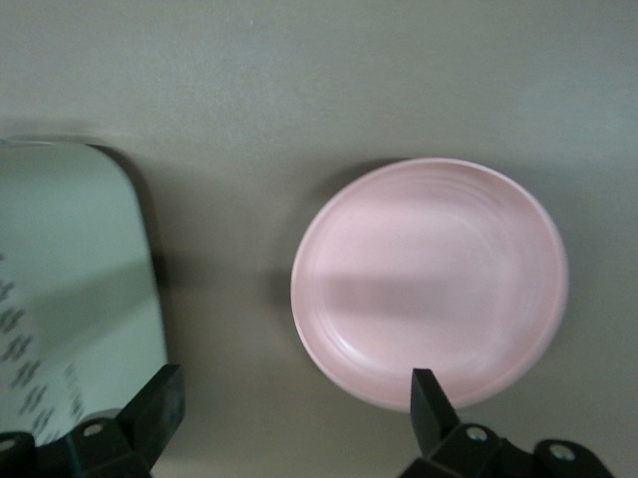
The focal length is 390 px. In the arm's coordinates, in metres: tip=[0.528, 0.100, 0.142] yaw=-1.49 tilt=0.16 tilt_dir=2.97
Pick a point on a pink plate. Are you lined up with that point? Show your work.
Pink plate: pixel (429, 283)
Going straight down, the gripper lands at: (315, 281)
Offset right in the picture ≈ 0.089 m
Offset up in the picture ≈ -0.005 m
Picture right, in the arm's axes = (cos(yaw), sin(yaw)) = (cos(-1.49), sin(-1.49)) = (0.081, -0.997)
Picture up, in the arm's axes = (-sin(yaw), cos(yaw)) = (0.997, 0.081)
Move = offset right * picture right + offset up * picture up = 0.089 * (0.081, -0.997) + (-0.005) * (0.997, 0.081) = (0.002, -0.089) m
Target = tip + move = (0.528, 0.100) + (0.002, -0.089) = (0.530, 0.011) m
Length of the move = sqrt(0.002^2 + (-0.089)^2) = 0.089 m
Lined up (within 0.02 m)? 0.089 >= 0.02, so no
